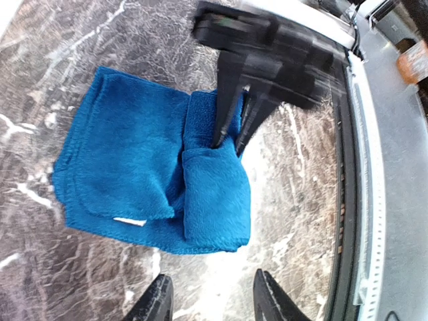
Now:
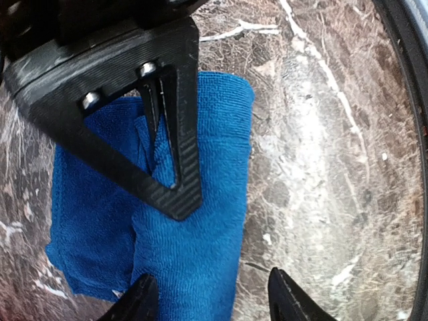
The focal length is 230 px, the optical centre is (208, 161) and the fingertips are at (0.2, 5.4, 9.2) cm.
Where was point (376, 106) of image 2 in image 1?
[315, 150]
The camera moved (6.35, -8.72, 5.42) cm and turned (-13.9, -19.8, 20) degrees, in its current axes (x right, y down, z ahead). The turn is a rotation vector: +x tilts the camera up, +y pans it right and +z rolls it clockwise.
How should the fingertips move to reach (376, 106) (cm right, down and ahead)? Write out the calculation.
Match in image 1: (315, 150)
Lens distortion: noticeable, but triangulation still works here
With the camera's turn undone = (315, 150) rotated by (13.9, 19.8, -20) degrees = (421, 14)
Parallax in y = 14 − 106 = -92 px
Pixels from centre = 14 − 161 = -147 px
Depth = (focal length × move down − pixels from centre × move ahead) ÷ parallax = (230 × (-8.72) − (-147) × 5.42) ÷ (-92) = (-2005.6 − (-796.74)) ÷ (-92) = -1208.86 ÷ (-92) = 13.1 cm
Right of the camera ≈ 12.1 cm
Down from the camera ≈ -4.0 cm
From the fingertips = (right, down, depth) − fingertips = (12.1, -4.0, 13.1) − (0.2, 5.4, 9.2) = (11.9, -9.4, 3.9) cm
Between the fingers? no
